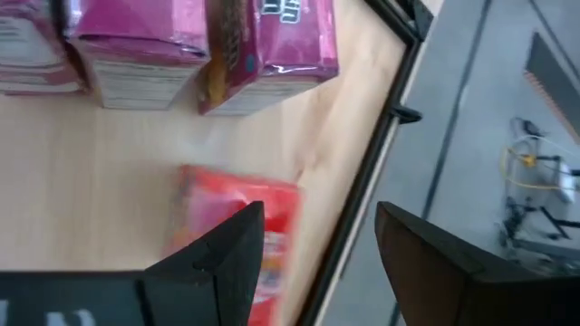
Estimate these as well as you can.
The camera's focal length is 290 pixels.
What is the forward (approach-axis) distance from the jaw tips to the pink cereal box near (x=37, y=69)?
3.5cm.
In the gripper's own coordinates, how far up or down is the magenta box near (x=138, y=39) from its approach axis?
Up by 6.1cm.
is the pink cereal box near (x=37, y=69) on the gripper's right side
Nope.
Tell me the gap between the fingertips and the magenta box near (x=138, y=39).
8.7cm.
